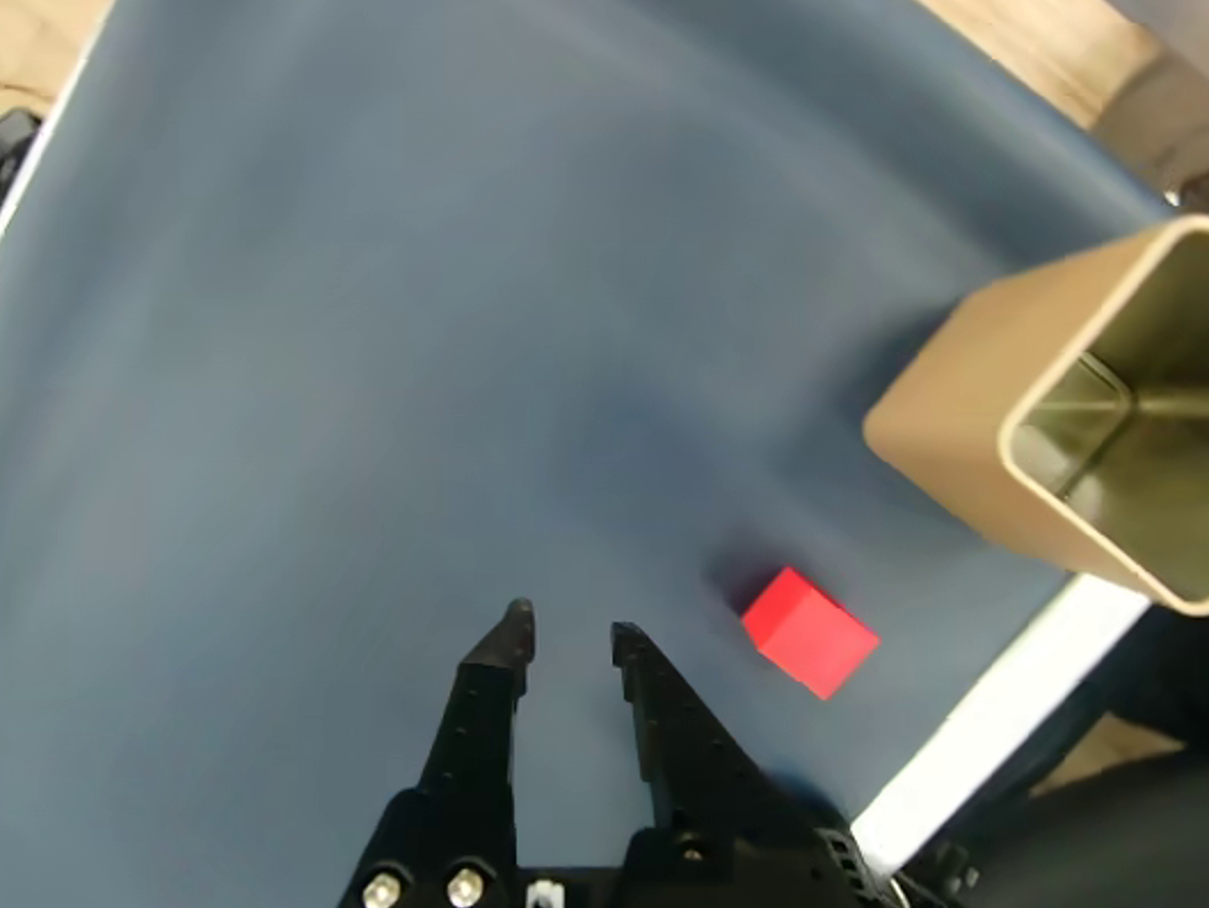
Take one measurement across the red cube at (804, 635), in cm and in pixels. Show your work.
Real span ≈ 3.1 cm
Edge pixels: (779, 666), (833, 601)
Apparent span = √((833 - 779)² + (666 - 601)²) = 85 px
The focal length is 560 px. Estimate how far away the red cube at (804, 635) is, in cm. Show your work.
Depth = focal length · real span / apparent span = 560 · 3.1 / 85 = 20.4 cm
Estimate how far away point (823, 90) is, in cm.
20.7
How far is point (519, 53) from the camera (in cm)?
21.8
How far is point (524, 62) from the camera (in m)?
0.218
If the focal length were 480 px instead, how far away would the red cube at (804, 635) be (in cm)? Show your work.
Depth = focal length · real span / apparent span = 480 · 3.1 / 85 = 17.5 cm
